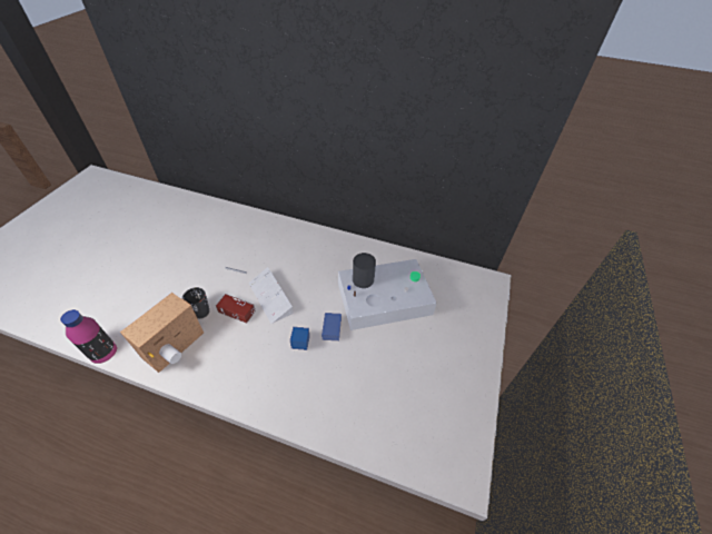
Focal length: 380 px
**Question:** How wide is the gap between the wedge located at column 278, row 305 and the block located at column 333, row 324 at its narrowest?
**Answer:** About 7 centimeters

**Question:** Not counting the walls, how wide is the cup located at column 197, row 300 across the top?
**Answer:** About 4 centimeters

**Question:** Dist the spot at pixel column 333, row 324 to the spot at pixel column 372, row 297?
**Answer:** About 10 centimeters

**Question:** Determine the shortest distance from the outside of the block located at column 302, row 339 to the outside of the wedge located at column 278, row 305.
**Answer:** About 5 centimeters

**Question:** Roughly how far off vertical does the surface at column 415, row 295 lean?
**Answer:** About 90 degrees

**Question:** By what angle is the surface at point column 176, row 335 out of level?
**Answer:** About 90 degrees

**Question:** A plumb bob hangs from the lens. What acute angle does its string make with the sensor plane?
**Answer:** About 48 degrees

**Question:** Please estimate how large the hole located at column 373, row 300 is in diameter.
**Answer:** About 3 centimeters

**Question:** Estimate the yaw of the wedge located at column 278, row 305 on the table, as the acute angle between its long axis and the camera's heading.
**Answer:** About 34 degrees

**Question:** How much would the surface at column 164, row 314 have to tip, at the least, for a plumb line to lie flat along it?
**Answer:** About 90 degrees

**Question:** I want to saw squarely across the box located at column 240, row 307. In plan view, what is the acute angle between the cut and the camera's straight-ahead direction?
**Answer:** About 22 degrees

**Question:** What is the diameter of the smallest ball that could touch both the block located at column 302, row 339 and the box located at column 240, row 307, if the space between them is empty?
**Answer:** About 11 centimeters

